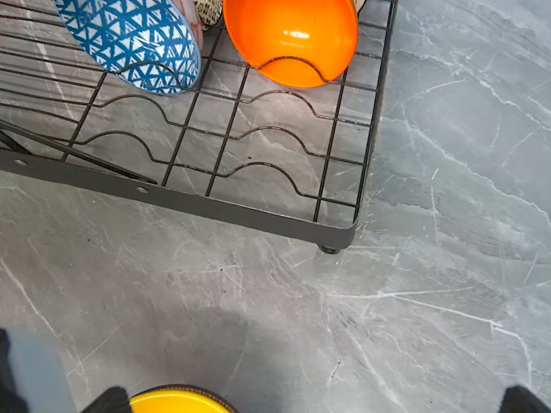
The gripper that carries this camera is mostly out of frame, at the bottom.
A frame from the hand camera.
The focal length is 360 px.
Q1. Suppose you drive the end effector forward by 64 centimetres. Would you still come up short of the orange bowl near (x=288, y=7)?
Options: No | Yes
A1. No

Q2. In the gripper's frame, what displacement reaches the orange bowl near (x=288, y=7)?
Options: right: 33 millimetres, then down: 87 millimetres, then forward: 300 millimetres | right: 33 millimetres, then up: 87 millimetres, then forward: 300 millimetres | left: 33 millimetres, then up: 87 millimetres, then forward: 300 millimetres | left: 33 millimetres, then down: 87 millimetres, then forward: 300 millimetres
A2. left: 33 millimetres, then up: 87 millimetres, then forward: 300 millimetres

